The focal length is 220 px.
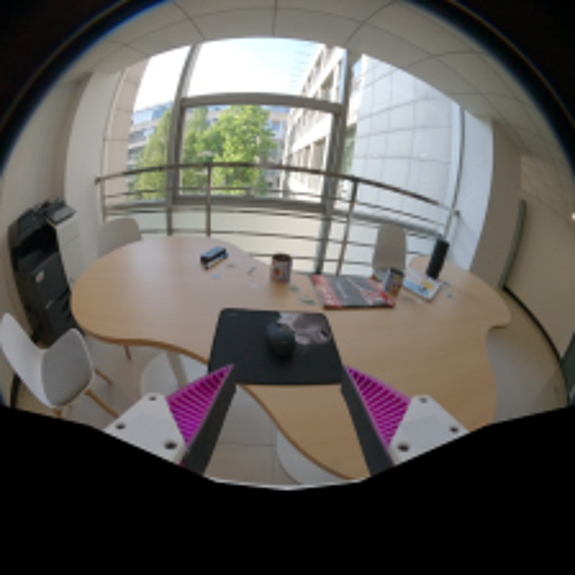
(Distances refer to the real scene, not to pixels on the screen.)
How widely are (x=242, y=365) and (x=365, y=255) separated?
2.068m

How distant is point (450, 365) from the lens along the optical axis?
19.30 inches

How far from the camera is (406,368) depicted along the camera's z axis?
1.597 ft

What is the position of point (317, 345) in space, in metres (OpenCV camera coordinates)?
(0.072, 0.144, 0.539)

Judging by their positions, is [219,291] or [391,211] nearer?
[219,291]

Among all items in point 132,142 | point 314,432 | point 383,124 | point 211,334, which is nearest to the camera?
point 314,432

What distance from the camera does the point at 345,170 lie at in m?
1.854

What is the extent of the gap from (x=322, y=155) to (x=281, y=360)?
1.907 metres

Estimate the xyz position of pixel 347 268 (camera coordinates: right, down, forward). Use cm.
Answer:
(63.1, -19.5, 230.6)

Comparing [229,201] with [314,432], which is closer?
[314,432]

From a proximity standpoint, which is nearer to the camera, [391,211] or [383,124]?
[391,211]

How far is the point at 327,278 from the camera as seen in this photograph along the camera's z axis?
0.847 metres

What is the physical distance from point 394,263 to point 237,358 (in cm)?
167.5

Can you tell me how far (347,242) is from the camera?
82.98 inches

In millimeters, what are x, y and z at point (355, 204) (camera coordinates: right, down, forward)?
(624, -763, 1912)

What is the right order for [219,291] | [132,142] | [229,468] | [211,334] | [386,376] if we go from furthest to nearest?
[132,142] > [229,468] > [219,291] > [211,334] > [386,376]

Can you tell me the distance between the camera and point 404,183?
109.94 inches

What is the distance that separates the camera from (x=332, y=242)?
7.049 ft

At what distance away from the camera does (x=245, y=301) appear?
66.7cm

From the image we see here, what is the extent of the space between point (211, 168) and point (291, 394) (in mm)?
1903

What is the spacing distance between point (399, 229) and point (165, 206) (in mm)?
2175

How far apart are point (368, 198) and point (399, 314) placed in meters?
1.602

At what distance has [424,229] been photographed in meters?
2.212
